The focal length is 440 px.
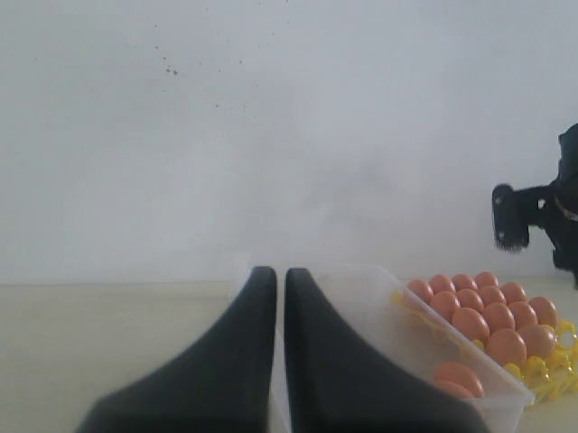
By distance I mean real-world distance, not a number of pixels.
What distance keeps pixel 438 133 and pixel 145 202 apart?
0.450m

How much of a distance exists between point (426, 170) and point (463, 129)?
0.279ft

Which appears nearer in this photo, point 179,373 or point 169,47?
point 179,373

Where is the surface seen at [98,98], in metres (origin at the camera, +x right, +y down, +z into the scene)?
(-0.237, -0.123, 0.564)

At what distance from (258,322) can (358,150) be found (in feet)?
1.976

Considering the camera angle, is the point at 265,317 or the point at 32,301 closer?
the point at 265,317

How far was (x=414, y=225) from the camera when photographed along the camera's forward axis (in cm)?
73.5

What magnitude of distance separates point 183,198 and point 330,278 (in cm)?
26.3

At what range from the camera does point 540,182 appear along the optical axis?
76.8cm

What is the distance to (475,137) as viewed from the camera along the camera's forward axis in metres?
0.710

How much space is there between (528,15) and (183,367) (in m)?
0.767

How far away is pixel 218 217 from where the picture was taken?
649mm

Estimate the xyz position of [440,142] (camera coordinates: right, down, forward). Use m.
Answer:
(0.239, -0.084, 0.698)

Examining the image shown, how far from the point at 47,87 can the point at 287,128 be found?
1.008ft

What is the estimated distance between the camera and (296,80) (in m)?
0.615

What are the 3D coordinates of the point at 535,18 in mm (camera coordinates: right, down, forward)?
(371, -267, 672)

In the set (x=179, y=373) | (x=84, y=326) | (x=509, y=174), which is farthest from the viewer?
(x=509, y=174)

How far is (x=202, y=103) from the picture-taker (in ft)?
1.952

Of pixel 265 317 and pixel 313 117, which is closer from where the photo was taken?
pixel 265 317

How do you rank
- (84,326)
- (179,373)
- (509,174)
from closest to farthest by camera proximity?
(179,373) < (84,326) < (509,174)

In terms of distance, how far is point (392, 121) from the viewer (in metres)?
0.668

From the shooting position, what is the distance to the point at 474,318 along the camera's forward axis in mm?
505

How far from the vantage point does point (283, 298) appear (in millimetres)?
96
